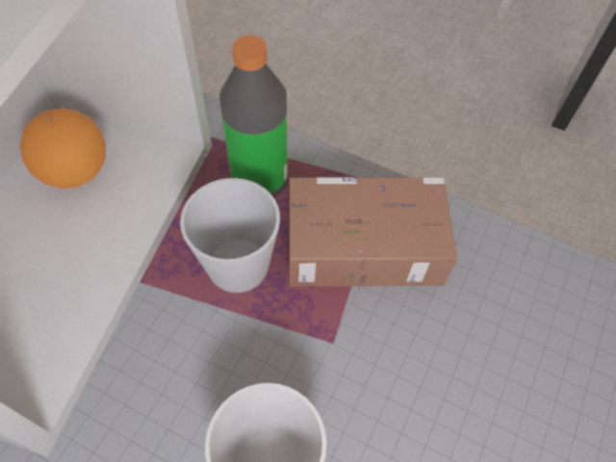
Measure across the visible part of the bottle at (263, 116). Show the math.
Physical span ~ 6.0 cm
Opposite edges: (223, 117), (286, 116)
Apparent span = sqrt((286 - 223)**2 + (117 - 116)**2) = 63 px
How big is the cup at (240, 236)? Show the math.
Physical span ~ 10.7 cm
Opposite edges: (206, 185), (266, 274)
Apparent span = sqrt((266 - 206)**2 + (274 - 185)**2) = 107 px
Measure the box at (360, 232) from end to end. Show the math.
Physical span ~ 15.9 cm
Opposite edges: (290, 232), (452, 232)
Apparent span = 452 - 290 = 162 px
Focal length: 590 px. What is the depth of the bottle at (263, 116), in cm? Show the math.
Distance = focal length * physical span / apparent span = 590 * 6.0 / 63 = 56.2 cm
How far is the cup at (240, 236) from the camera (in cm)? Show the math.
Distance = focal length * physical span / apparent span = 590 * 10.7 / 107 = 59.0 cm
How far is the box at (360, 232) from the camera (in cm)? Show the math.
Distance = focal length * physical span / apparent span = 590 * 15.9 / 162 = 57.9 cm
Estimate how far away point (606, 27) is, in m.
1.464
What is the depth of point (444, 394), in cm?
55.1
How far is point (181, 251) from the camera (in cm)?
62.2
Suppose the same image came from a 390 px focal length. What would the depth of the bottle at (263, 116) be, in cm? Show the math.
Distance = focal length * physical span / apparent span = 390 * 6.0 / 63 = 37.1 cm
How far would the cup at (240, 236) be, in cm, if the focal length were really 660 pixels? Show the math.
Distance = focal length * physical span / apparent span = 660 * 10.7 / 107 = 66.0 cm
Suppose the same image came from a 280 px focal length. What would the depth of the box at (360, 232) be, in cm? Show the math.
Distance = focal length * physical span / apparent span = 280 * 15.9 / 162 = 27.5 cm
